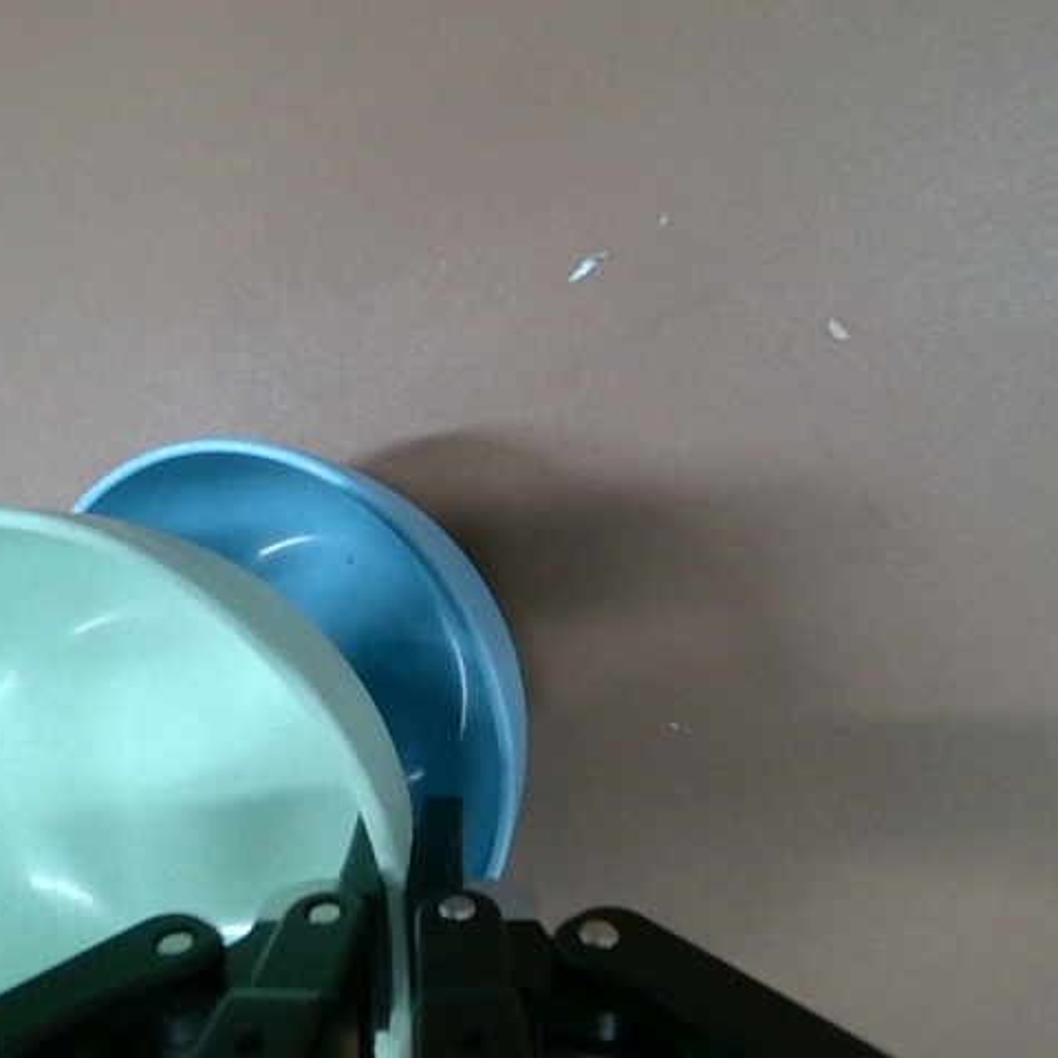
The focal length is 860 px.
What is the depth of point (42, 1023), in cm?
9.4
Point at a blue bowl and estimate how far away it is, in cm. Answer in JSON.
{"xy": [386, 638], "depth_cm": 20.5}
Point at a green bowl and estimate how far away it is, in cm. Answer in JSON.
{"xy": [42, 772], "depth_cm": 17.5}
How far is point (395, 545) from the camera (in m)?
0.202
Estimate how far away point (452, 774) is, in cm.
19.9
